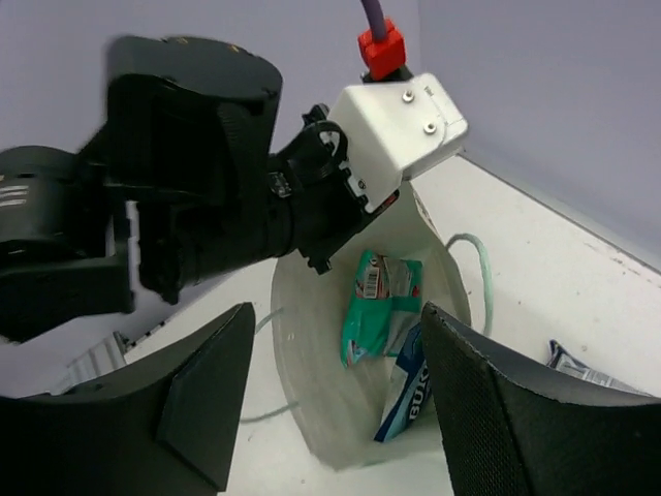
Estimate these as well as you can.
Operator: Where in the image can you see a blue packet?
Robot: <408, 388>
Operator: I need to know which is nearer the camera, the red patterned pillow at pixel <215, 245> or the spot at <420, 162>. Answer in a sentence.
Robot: I'd need a view that shows the red patterned pillow, and this one doesn't.
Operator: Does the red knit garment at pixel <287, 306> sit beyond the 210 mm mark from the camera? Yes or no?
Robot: I don't see the red knit garment anywhere in the frame.
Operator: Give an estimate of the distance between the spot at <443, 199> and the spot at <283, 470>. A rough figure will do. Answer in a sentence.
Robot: They're about 501 mm apart.
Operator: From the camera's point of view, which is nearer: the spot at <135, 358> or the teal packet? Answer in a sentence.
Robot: That's the teal packet.
